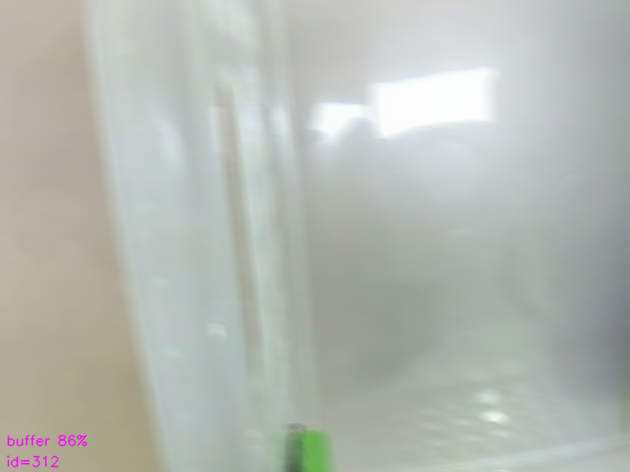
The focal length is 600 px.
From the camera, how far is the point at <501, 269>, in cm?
Approx. 17.5 centimetres
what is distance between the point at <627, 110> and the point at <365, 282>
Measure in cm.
Approx. 9.7 centimetres
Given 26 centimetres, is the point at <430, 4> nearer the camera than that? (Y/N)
Y
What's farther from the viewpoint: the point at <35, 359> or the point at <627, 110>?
The point at <35, 359>
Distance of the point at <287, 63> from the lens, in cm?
Approx. 16.0 centimetres
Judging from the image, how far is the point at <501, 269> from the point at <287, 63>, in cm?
Approx. 8.7 centimetres
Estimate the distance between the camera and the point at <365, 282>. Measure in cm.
Approx. 17.9 centimetres
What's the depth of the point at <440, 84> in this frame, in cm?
Approx. 15.8 centimetres
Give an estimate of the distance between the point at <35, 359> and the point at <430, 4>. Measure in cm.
Approx. 17.2 centimetres
